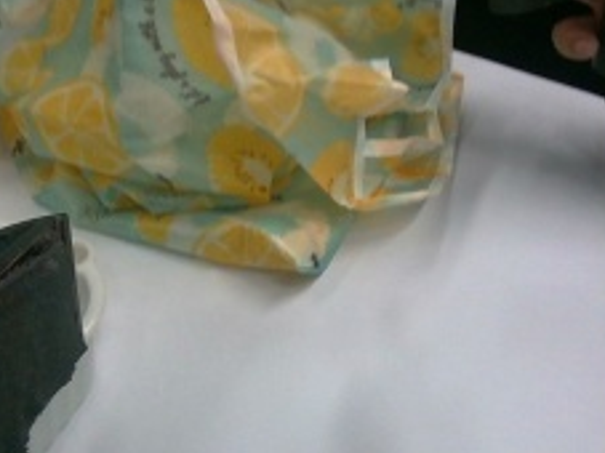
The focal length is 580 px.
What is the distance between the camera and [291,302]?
0.233m

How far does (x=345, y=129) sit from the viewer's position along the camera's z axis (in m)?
0.226

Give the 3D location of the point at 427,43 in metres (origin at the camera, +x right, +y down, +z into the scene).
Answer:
(0.075, -0.109, 0.344)

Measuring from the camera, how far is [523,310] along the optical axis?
0.253 metres

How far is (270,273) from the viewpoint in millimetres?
243

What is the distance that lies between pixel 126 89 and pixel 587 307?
0.710 ft

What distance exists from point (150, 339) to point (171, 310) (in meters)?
0.016

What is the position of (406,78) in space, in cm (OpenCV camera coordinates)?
(6.3, -9.0, 35.1)

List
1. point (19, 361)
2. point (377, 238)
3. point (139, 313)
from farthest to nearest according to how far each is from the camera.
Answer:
1. point (377, 238)
2. point (139, 313)
3. point (19, 361)

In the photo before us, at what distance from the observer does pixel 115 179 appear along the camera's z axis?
0.770 feet

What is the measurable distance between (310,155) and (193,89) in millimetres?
49

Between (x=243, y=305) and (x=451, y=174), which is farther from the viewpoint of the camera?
(x=451, y=174)

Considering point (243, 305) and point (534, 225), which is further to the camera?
point (534, 225)

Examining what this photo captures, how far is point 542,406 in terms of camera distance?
214mm

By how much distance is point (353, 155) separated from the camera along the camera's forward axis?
0.772ft

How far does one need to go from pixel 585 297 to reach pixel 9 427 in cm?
25.6

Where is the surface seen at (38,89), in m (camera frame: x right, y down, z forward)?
(-0.104, -0.054, 0.226)

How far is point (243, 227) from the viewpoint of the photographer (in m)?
0.229

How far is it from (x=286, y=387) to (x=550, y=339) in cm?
11.6

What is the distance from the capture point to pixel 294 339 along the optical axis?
219 mm

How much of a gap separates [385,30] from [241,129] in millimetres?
184

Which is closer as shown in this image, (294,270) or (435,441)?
(435,441)

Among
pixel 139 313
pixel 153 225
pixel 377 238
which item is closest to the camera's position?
pixel 139 313
